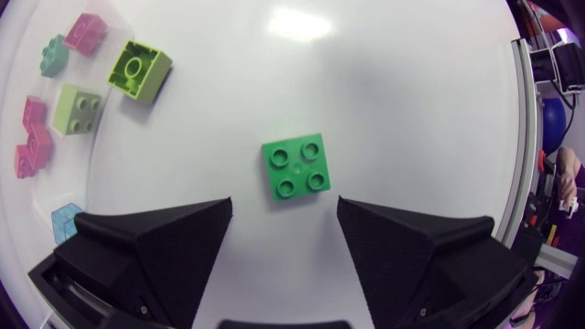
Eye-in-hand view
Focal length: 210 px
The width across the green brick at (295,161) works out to 0.03 m.
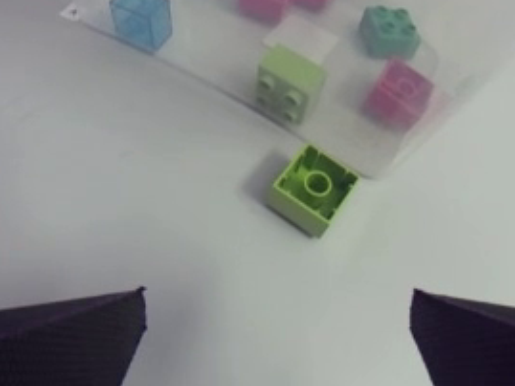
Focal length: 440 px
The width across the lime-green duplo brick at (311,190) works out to 0.03 m.
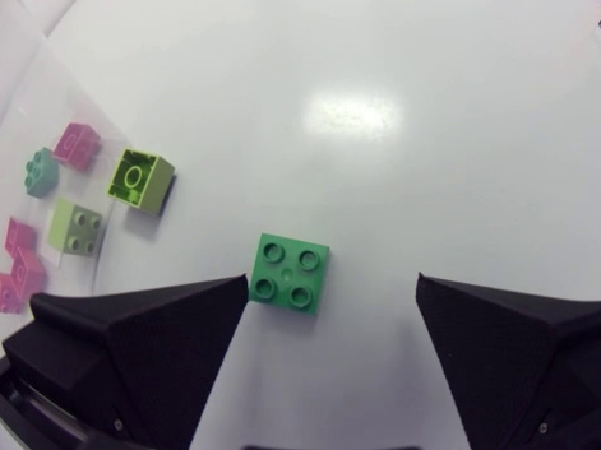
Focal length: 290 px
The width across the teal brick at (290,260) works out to 0.03 m.
